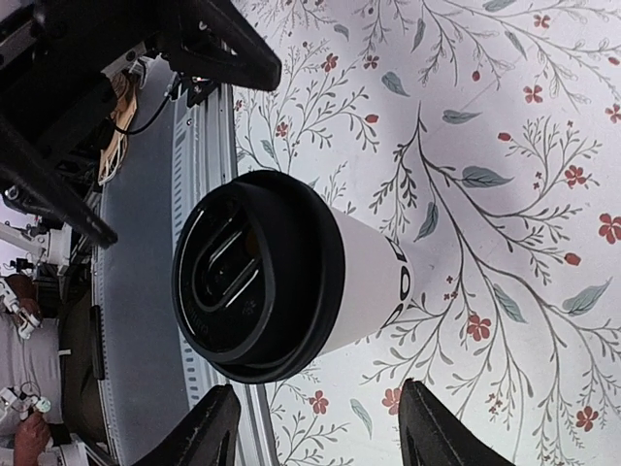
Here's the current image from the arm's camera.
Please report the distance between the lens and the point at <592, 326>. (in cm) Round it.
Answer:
13 cm
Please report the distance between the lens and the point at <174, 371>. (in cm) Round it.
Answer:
36 cm
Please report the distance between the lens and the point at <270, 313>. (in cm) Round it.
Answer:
10 cm
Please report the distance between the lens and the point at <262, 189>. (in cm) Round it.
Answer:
12 cm
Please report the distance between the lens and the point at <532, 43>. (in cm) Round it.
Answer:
16 cm
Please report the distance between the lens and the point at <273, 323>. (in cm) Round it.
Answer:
10 cm
